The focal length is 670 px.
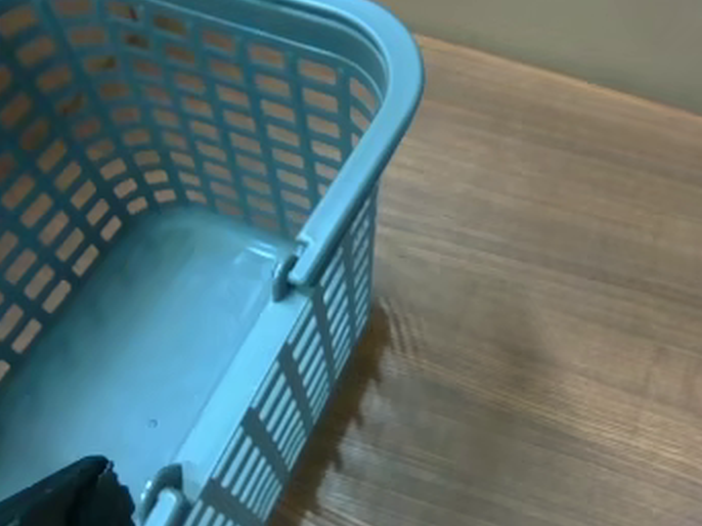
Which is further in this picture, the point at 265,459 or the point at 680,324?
the point at 680,324

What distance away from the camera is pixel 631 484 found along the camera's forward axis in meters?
0.484

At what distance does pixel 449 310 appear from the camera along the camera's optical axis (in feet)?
1.897

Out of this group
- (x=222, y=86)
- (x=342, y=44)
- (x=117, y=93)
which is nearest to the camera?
(x=342, y=44)

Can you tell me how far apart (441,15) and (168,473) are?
24.83 inches

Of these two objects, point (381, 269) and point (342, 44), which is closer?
point (342, 44)

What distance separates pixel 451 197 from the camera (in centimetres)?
64.1

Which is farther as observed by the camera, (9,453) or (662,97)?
(662,97)

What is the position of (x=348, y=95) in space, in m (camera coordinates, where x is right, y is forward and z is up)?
(0.000, 0.406, 0.101)

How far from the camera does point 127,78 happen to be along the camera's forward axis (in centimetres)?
50.2

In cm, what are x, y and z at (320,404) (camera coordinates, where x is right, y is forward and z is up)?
(-1.9, 47.4, -9.9)

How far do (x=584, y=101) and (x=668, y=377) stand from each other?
0.317 m

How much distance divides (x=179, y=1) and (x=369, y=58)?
0.436ft

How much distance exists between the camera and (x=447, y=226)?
0.624 metres

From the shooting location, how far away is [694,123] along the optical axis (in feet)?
2.150

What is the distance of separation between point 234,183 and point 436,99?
0.865 ft

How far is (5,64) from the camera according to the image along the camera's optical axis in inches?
18.11

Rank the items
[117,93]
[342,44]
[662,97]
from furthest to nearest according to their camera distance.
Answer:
1. [662,97]
2. [117,93]
3. [342,44]

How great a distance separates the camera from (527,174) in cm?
64.4

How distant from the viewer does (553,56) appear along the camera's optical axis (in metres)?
0.715

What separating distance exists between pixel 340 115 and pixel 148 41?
0.469 ft

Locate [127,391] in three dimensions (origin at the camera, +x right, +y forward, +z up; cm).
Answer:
(-16.7, 54.3, -9.9)

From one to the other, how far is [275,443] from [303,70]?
0.750 feet
